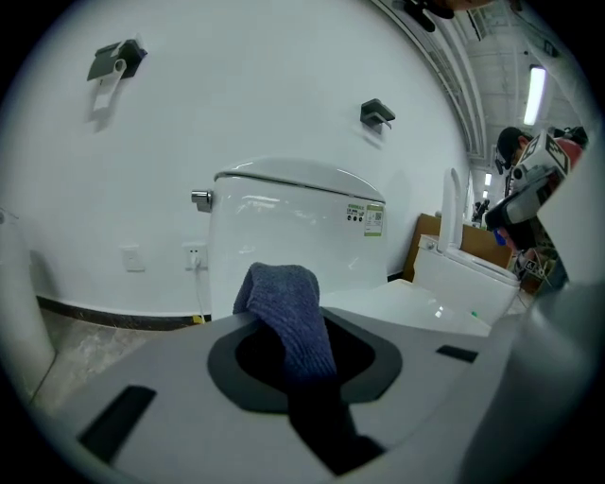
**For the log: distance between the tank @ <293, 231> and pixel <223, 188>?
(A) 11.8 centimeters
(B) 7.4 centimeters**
(A) 11.8 centimeters

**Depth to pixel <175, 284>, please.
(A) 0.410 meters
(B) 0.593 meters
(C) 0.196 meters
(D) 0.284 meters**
(A) 0.410 meters

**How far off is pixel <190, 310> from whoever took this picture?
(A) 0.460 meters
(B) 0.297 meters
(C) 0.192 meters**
(A) 0.460 meters

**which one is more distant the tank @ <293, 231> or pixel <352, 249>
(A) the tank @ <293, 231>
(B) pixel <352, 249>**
(B) pixel <352, 249>

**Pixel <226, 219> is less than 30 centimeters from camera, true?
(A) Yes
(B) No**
(A) Yes

